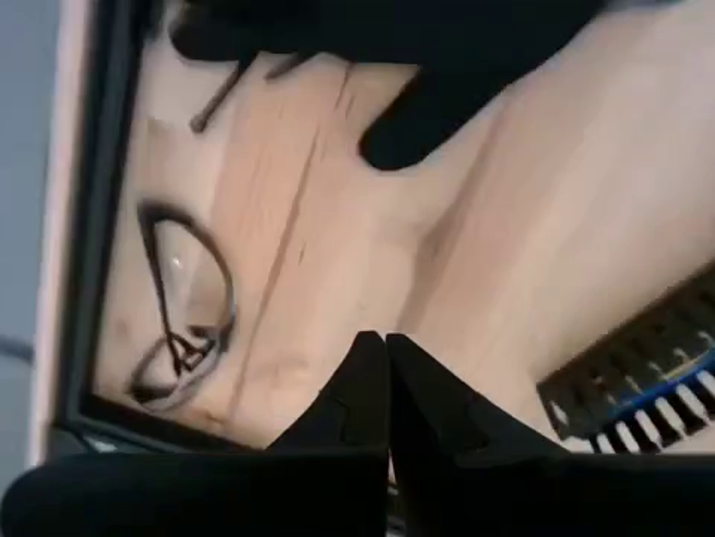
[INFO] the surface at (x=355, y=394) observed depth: 7.4 cm
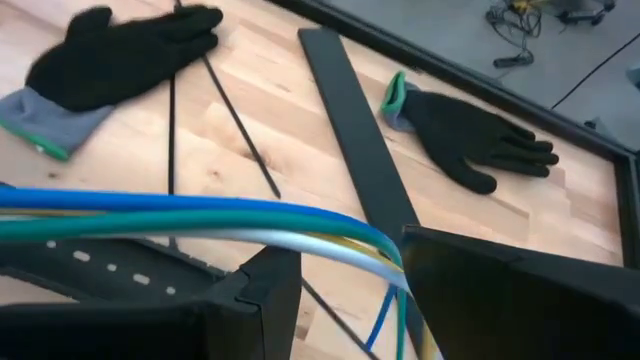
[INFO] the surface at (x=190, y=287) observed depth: 26.4 cm
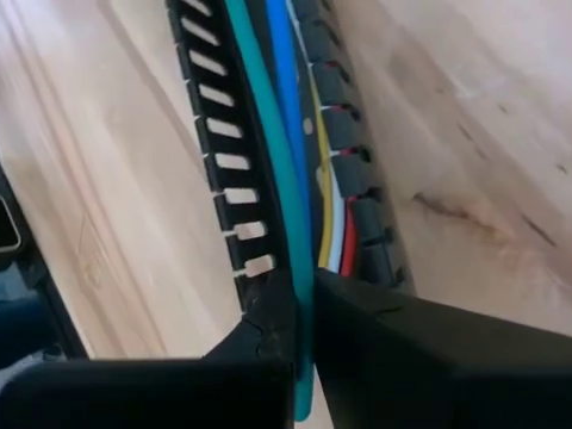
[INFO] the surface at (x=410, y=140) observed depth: 15.1 cm
